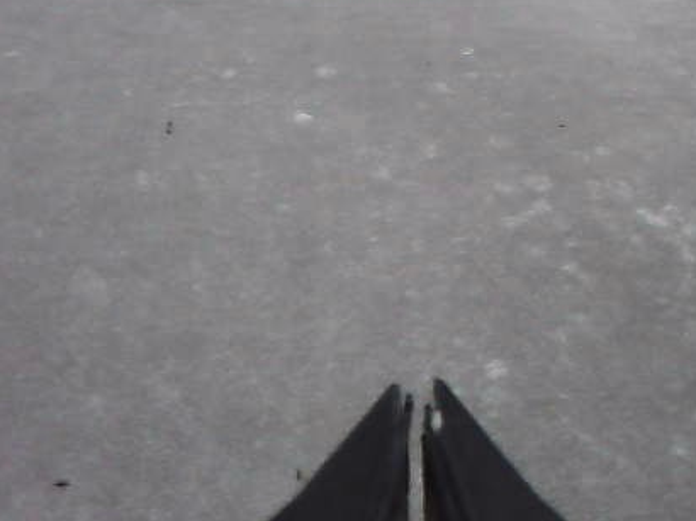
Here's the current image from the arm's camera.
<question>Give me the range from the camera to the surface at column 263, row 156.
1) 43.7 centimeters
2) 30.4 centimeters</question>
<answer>1</answer>
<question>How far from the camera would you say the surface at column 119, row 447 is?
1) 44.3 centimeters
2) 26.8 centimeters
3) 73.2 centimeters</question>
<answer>2</answer>
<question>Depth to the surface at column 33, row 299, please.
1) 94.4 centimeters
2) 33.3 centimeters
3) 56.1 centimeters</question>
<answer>2</answer>
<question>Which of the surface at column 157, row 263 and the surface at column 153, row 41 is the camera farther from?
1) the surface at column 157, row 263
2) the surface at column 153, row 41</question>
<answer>2</answer>
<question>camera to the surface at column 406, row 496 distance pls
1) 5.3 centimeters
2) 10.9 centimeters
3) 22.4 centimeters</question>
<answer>2</answer>
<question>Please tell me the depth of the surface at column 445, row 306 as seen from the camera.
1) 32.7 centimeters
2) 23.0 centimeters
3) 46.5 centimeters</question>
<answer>1</answer>
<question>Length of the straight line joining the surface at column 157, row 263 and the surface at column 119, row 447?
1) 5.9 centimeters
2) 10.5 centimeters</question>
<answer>2</answer>
